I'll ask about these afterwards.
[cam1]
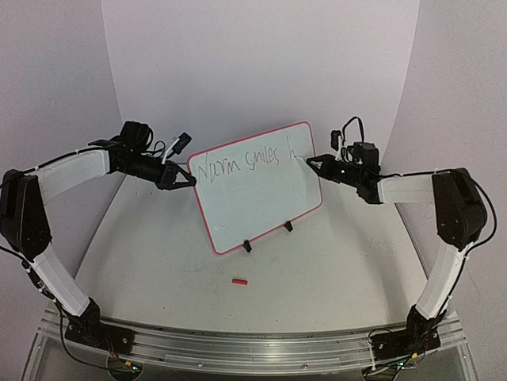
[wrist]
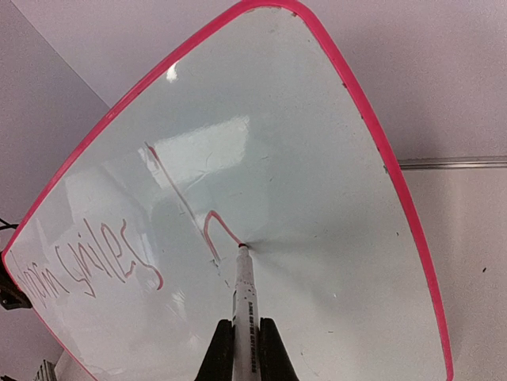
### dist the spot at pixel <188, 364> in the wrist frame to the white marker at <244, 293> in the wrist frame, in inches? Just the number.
5.6

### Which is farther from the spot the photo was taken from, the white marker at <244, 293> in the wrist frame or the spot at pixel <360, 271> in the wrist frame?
spot at pixel <360, 271> in the wrist frame

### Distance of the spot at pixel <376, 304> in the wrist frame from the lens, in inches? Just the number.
5.2

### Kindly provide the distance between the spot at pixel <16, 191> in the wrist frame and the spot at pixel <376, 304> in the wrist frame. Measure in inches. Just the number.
31.6

